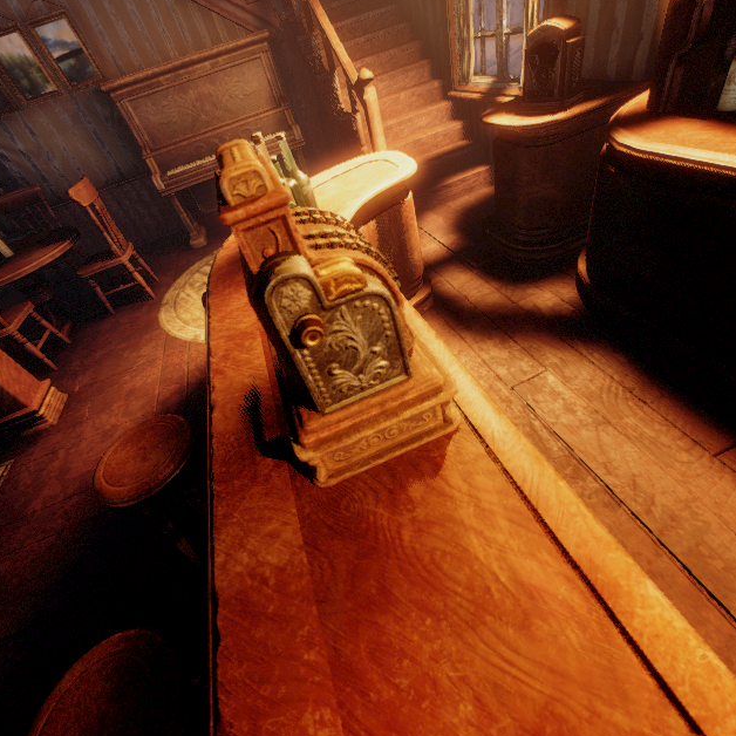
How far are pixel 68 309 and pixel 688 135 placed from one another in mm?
5507

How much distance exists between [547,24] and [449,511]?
286cm

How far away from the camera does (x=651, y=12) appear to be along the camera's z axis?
222 centimetres

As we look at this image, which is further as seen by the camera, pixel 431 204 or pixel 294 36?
pixel 294 36

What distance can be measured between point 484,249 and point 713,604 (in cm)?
269

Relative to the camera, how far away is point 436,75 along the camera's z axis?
4568 mm

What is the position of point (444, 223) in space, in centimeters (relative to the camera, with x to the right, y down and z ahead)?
(78, -147, 380)

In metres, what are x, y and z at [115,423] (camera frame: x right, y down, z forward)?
(-1.87, 0.41, 2.79)

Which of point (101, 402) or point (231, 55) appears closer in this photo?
point (101, 402)

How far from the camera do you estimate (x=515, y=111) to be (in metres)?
2.62

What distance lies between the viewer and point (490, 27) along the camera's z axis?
20.8 metres

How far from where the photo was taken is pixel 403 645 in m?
0.61

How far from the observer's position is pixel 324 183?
8.17ft

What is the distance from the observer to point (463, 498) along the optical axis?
2.49 ft

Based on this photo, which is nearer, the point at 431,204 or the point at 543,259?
the point at 543,259

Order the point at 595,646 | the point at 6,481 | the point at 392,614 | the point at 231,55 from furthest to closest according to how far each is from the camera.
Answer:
the point at 231,55 → the point at 6,481 → the point at 392,614 → the point at 595,646

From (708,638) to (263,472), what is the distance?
155cm

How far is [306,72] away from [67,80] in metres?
2.89

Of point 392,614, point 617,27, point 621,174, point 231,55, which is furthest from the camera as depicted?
point 231,55

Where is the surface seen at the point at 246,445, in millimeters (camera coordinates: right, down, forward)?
(-318, 205, 987)

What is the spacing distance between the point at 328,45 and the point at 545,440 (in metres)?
4.47

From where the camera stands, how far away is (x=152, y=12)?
4.39 metres

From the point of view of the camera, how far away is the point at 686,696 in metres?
0.49
